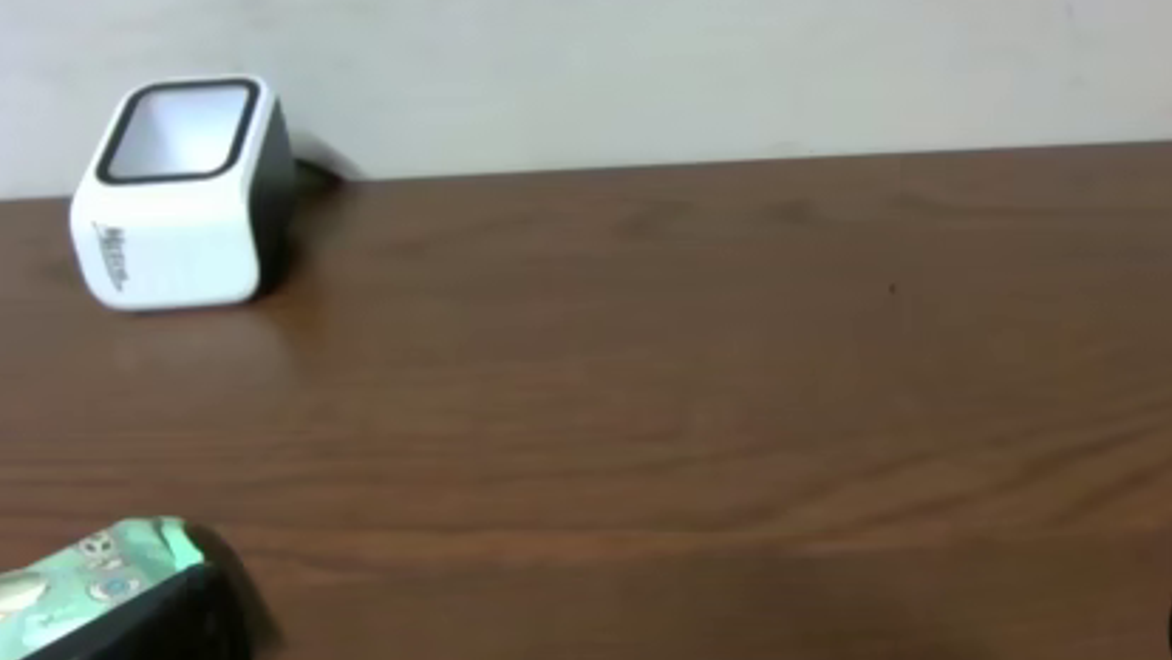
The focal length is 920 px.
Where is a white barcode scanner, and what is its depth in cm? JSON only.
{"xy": [182, 196], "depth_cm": 43.7}
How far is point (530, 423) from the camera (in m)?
0.376
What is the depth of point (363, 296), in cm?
46.6
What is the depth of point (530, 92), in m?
0.565
